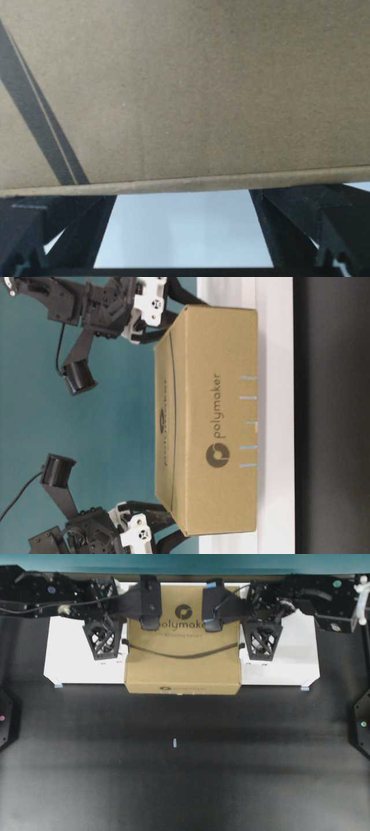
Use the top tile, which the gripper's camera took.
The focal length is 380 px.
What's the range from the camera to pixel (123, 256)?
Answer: Around 27.6 centimeters.
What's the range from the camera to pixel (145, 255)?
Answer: Around 27.5 centimeters.
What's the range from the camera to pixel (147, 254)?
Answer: Around 27.5 centimeters.
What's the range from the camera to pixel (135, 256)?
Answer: Around 27.5 centimeters.
